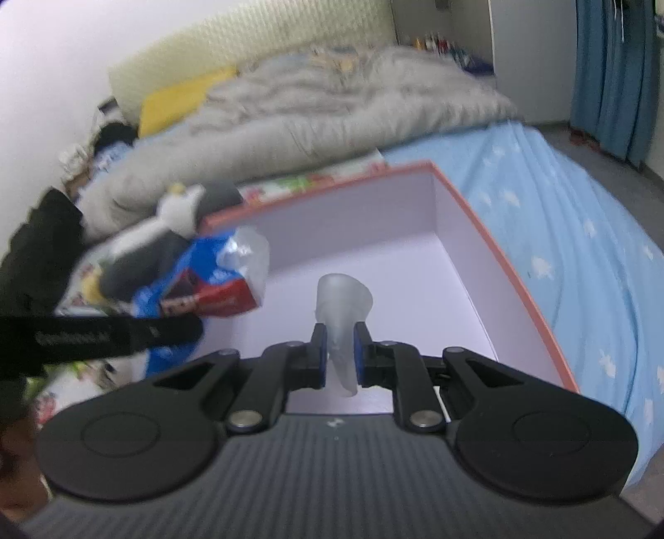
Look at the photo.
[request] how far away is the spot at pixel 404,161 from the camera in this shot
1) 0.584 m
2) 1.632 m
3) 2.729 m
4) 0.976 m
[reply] 1
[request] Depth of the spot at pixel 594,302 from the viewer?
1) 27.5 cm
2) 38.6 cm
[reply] 1
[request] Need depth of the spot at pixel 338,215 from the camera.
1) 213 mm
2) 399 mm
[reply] 2
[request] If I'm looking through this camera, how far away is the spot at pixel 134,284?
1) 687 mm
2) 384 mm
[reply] 2
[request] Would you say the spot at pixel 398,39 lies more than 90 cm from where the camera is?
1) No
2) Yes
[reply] 2
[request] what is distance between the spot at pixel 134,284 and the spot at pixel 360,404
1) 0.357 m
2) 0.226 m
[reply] 1
